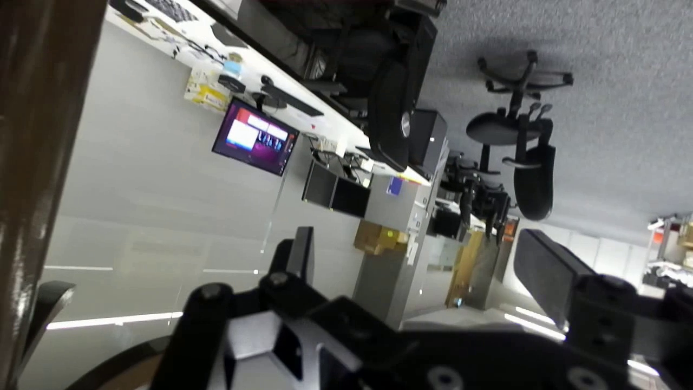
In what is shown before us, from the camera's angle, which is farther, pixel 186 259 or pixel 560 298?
pixel 186 259

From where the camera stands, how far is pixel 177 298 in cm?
266.3

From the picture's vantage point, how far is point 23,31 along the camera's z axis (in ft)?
0.468

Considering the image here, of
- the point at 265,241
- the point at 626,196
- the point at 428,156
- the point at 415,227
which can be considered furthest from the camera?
the point at 626,196

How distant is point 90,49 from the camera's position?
0.521ft

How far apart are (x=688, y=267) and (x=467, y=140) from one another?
3595mm

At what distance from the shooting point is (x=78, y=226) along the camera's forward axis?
203.8cm

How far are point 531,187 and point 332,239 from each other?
7.089 ft

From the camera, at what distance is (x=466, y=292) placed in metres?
7.802

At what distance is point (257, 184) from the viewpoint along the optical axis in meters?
2.996

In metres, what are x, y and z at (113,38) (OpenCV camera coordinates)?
(-1.199, -0.824, 1.953)

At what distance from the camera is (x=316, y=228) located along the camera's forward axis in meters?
3.774

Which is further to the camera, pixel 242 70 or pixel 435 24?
pixel 435 24

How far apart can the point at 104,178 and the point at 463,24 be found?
7.528 feet

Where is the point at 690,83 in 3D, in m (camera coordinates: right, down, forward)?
(2.089, -0.662, 2.217)

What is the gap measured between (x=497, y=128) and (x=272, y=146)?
59.59 inches

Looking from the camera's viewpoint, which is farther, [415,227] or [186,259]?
[415,227]

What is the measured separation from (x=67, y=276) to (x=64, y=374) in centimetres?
59.5

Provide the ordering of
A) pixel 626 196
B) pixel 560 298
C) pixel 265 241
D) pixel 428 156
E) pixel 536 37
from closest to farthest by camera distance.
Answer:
pixel 560 298
pixel 536 37
pixel 265 241
pixel 428 156
pixel 626 196

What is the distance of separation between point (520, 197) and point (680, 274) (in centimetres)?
444.5

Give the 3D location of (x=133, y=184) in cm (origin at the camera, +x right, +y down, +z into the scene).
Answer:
(-124.3, -5.7, 222.1)

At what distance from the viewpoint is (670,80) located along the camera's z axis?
224.8cm

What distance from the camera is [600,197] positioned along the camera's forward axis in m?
5.451
